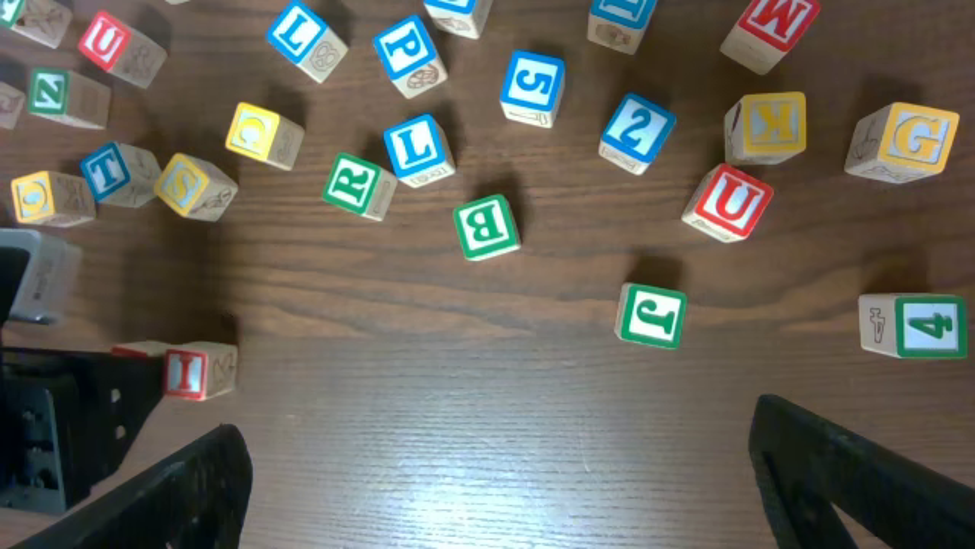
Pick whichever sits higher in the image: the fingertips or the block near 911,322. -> the block near 911,322
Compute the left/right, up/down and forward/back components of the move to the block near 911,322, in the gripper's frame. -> 20.9 centimetres to the right / 5.1 centimetres down / 13.7 centimetres forward
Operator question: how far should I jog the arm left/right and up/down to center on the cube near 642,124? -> 8.3 centimetres to the right / 3.4 centimetres up
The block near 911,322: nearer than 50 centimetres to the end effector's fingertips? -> yep
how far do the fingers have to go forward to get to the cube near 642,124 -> 19.9 centimetres
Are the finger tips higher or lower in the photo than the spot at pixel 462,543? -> higher
